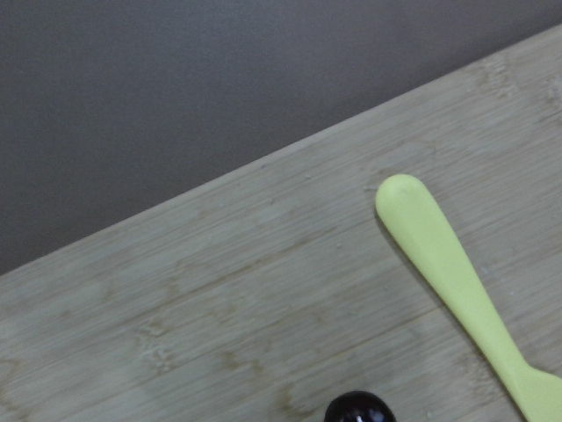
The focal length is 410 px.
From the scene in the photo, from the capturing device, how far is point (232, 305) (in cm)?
16.4

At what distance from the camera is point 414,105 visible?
6.59 inches

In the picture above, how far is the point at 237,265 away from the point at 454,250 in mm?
87

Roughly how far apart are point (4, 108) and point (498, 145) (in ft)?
0.701

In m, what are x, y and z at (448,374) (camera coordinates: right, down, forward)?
(0.068, 0.068, 0.166)

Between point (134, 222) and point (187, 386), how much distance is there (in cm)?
6.9

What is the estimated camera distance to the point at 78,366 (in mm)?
162

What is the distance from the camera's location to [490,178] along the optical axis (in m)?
0.168

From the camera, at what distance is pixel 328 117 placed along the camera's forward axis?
0.183m

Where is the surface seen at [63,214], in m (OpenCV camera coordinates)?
(-0.097, 0.002, 0.179)

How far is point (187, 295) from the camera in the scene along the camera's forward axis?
0.538 ft

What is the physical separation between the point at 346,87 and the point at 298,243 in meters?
0.075

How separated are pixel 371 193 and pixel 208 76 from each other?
0.089 metres

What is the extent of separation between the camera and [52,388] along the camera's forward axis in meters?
0.162

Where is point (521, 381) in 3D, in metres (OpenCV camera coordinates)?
(0.096, 0.069, 0.163)

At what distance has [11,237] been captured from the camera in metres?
0.179

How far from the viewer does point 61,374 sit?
6.37 inches

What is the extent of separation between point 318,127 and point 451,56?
0.226ft
